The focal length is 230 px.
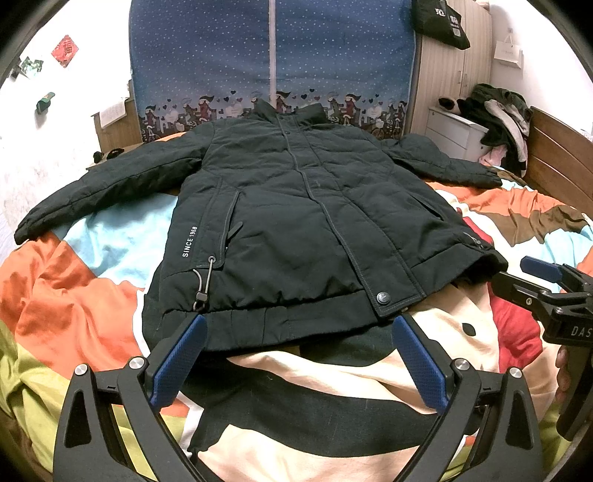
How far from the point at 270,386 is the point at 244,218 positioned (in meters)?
0.18

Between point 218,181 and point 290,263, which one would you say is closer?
point 290,263

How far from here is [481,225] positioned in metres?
0.36

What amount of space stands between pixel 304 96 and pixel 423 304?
1.06m

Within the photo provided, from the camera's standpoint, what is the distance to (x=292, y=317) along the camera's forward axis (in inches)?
7.43

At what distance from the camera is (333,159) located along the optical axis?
439 mm

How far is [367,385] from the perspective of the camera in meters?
0.14

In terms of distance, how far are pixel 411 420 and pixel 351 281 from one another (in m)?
0.14

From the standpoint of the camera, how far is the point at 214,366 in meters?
0.17

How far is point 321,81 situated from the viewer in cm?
86.9

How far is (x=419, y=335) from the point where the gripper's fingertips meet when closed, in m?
0.07

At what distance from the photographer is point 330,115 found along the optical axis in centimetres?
99.3

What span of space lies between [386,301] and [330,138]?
0.47 m

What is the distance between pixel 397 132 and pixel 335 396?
4.488ft

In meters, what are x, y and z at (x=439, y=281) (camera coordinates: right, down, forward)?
(0.141, 0.033, 0.197)

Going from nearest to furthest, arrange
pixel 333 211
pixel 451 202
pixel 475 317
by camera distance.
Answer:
pixel 475 317 → pixel 333 211 → pixel 451 202

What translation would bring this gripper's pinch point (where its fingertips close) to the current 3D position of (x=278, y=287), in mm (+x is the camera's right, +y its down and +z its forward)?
(-18, 0, 70)

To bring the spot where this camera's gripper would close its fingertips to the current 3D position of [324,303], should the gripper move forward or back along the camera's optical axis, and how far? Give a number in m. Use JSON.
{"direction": "forward", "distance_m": 0.069}

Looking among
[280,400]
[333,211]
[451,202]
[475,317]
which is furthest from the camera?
[451,202]

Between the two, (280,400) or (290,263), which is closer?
(280,400)

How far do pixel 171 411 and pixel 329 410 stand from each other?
14.2 centimetres

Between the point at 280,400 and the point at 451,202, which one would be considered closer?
the point at 280,400

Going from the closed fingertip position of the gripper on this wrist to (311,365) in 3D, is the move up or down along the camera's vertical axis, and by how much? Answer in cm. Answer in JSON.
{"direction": "down", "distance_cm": 5.4}

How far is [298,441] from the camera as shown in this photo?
0.420 feet

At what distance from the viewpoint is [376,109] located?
99.9cm

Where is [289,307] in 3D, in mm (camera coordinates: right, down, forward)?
(-8, 51, 194)

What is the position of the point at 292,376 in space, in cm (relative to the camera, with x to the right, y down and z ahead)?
(-0.5, 9.6, 15.2)
